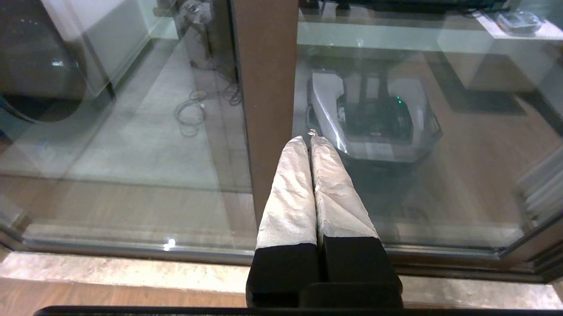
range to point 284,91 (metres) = 0.192
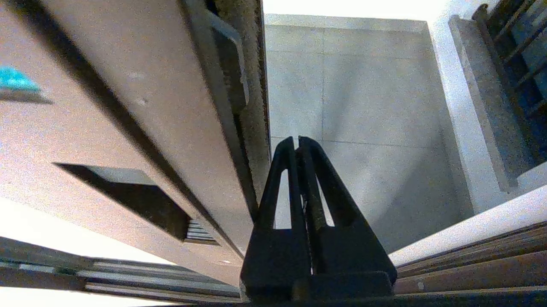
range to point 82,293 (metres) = 0.986
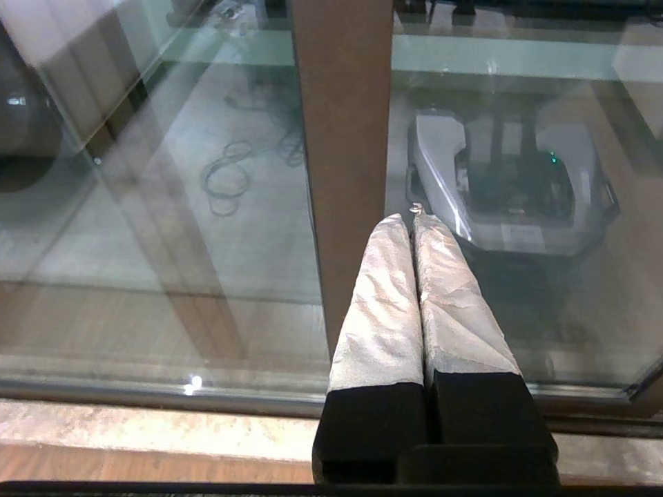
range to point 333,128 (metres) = 0.186
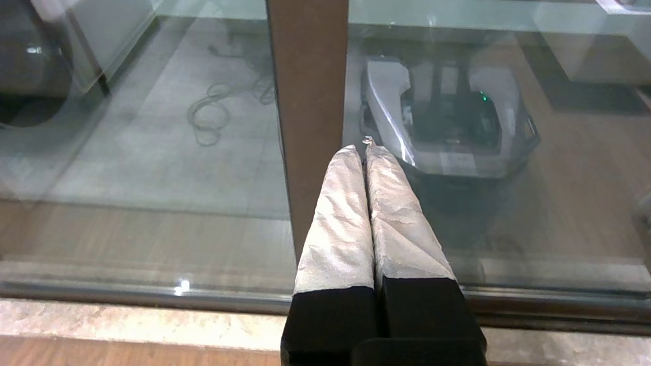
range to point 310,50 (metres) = 0.175
